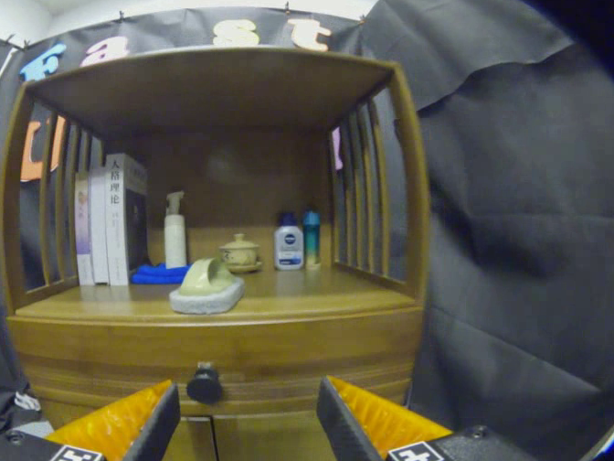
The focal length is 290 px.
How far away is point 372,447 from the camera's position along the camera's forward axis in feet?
0.24

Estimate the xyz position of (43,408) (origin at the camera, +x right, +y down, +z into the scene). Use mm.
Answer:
(-364, 283, 207)

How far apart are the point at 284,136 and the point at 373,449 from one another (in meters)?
0.81

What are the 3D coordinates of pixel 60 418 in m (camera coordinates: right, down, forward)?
(-0.333, 0.297, 0.212)

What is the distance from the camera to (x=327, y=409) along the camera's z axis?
11.9cm

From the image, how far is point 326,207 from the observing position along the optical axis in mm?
792

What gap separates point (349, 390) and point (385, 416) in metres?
0.03

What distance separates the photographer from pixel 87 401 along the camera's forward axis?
0.763ft

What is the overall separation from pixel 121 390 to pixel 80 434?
0.905ft

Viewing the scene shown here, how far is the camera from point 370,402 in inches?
4.32

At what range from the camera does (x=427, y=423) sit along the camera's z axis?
0.277ft

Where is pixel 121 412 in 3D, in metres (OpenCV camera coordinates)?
(-0.074, 0.086, 0.081)

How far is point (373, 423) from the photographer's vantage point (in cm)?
9.4

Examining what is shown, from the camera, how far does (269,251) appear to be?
0.74 meters

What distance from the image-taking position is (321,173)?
31.42 inches
